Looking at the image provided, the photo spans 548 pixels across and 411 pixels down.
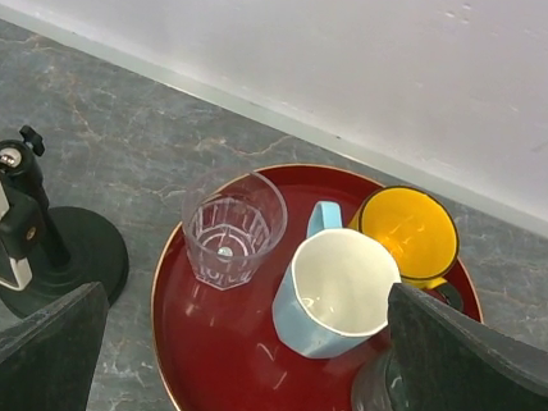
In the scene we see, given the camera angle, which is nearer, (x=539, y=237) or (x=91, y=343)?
(x=91, y=343)

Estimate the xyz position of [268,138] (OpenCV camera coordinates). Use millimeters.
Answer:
(-7, -72, 551)

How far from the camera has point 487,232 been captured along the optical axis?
21.62 inches

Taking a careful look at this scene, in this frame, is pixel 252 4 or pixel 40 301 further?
pixel 252 4

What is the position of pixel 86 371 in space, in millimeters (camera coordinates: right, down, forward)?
(-49, 44, 128)

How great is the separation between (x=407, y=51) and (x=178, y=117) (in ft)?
0.793

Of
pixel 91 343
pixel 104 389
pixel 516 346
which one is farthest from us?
pixel 104 389

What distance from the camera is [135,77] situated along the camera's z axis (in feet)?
1.830

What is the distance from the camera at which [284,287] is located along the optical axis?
368 mm

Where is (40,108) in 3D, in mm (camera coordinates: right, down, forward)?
(-243, -101, 512)

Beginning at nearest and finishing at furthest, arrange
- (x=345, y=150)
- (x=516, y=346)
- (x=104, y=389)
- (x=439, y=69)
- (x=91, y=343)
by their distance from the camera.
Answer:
(x=516, y=346)
(x=91, y=343)
(x=104, y=389)
(x=439, y=69)
(x=345, y=150)

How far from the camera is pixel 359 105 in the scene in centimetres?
54.4

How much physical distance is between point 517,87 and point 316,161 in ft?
0.668

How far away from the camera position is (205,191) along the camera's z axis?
1.442ft

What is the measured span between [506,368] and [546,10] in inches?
16.27

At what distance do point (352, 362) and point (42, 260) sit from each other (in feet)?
0.918

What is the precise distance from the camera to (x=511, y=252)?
1.778 feet

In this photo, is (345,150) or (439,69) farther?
(345,150)

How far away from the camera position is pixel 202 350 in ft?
1.379

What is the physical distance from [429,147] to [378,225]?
0.150 meters

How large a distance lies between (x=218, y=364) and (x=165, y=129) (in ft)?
0.826

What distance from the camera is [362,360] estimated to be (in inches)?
17.55

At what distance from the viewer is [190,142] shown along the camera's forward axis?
0.528 meters
